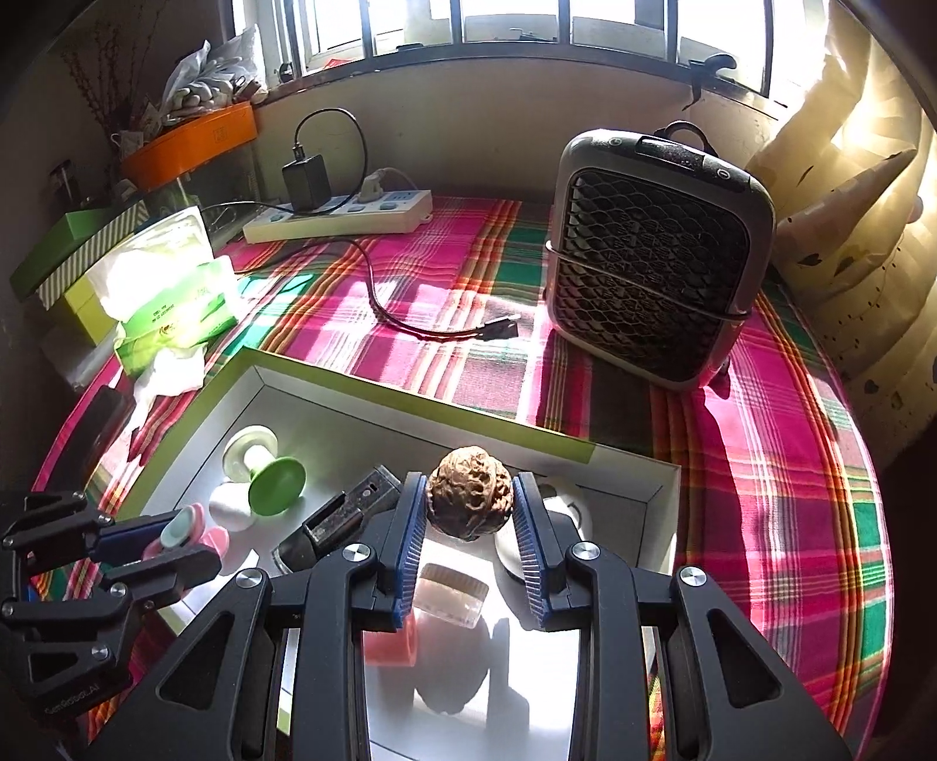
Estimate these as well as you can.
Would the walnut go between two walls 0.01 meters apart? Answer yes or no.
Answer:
no
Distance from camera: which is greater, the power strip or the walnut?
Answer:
power strip
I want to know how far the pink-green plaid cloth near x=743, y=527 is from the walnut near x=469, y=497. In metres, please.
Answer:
0.148
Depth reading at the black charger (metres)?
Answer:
0.336
